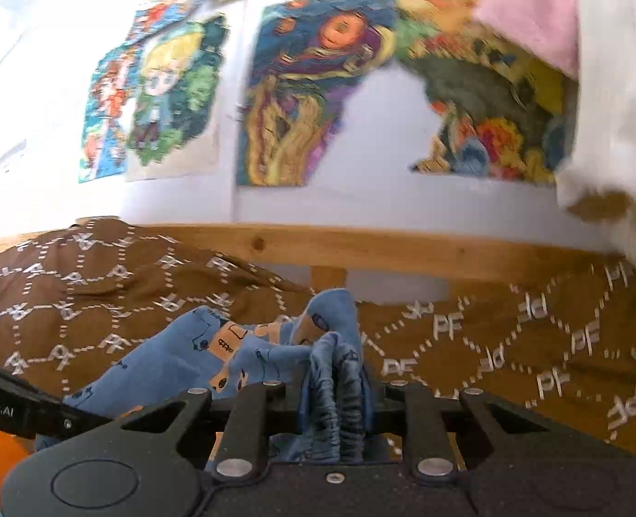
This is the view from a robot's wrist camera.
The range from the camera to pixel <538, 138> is 404mm.
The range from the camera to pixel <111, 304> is 385mm.
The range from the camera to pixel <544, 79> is 380mm.
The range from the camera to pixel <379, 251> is 440mm.
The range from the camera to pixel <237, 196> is 574mm.
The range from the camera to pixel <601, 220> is 236mm.
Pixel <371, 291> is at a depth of 449mm.
